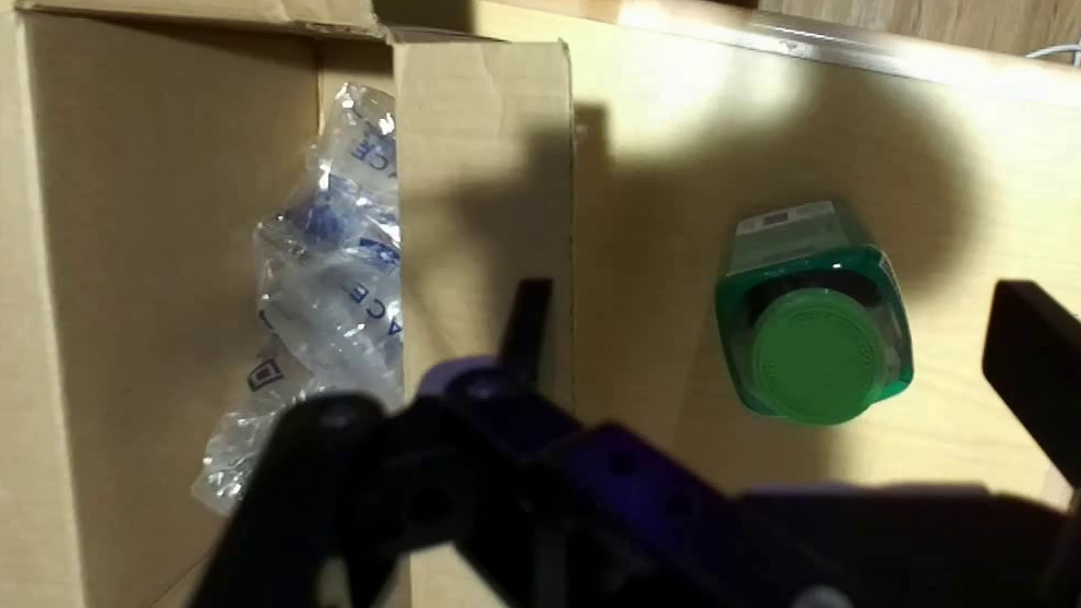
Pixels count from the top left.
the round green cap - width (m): 0.056
